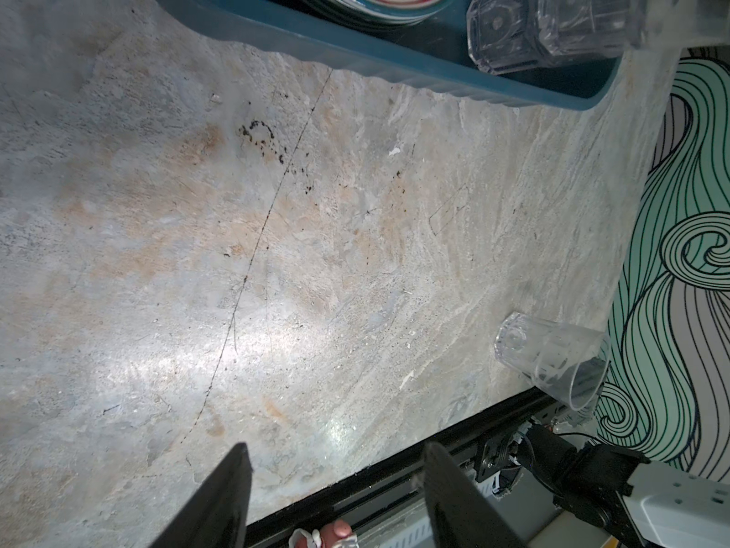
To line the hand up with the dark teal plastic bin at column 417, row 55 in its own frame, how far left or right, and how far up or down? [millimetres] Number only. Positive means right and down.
[+42, -112]
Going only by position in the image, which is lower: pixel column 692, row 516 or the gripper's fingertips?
pixel column 692, row 516
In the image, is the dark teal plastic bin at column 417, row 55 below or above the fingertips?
above
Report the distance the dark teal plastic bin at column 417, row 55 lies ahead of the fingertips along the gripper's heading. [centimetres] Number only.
11.7
